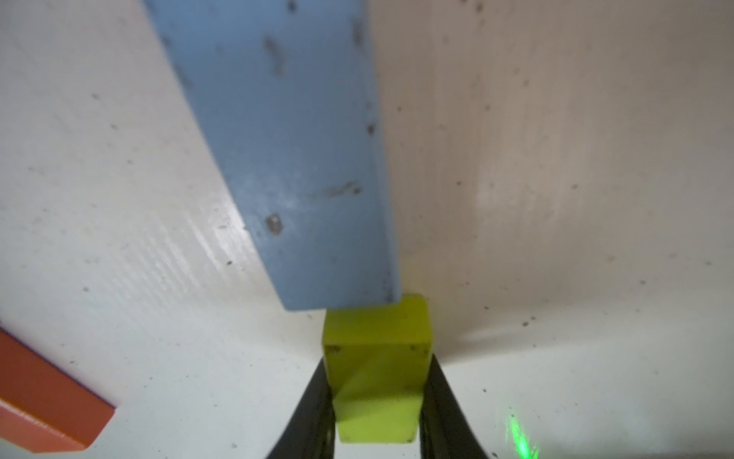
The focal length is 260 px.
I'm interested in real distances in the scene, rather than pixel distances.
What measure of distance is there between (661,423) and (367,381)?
0.511ft

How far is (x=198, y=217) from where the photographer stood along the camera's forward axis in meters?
0.066

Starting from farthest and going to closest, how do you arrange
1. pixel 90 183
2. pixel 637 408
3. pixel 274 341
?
pixel 637 408 → pixel 274 341 → pixel 90 183

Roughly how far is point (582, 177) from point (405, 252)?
0.152 ft

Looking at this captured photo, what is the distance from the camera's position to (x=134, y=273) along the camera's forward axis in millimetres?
75

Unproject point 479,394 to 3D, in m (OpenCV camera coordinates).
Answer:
(0.046, 0.068, 0.110)

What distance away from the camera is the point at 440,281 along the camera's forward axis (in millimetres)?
79

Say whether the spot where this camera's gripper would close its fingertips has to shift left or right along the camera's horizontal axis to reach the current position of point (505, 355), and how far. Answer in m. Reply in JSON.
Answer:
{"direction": "right", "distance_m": 0.050}

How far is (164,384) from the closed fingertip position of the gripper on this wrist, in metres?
0.086

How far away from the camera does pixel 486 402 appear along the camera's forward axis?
11.4cm

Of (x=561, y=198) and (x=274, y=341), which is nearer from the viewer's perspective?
(x=561, y=198)

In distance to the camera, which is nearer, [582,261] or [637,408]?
[582,261]

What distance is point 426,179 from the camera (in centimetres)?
6.2

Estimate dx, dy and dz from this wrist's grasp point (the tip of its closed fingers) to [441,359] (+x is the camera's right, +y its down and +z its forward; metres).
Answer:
(0.026, -0.003, 0.003)

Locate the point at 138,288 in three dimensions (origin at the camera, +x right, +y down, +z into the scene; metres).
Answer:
(-0.071, 0.018, 0.078)

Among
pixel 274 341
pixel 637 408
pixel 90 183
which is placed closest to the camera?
pixel 90 183

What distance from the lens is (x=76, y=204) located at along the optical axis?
0.063m

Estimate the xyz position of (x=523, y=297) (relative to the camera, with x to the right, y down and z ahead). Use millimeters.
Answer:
(49, 22, 83)

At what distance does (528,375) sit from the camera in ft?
0.342

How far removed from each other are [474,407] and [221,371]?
109 mm

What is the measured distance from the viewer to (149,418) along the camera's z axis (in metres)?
0.118

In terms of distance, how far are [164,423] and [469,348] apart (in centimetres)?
14.2

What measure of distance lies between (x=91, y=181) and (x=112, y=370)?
0.263ft

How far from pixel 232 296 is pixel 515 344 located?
10.0 cm

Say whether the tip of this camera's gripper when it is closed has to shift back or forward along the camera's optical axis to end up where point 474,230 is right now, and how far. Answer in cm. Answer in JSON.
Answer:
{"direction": "back", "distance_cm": 2.6}

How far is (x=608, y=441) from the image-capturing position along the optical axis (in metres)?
0.133
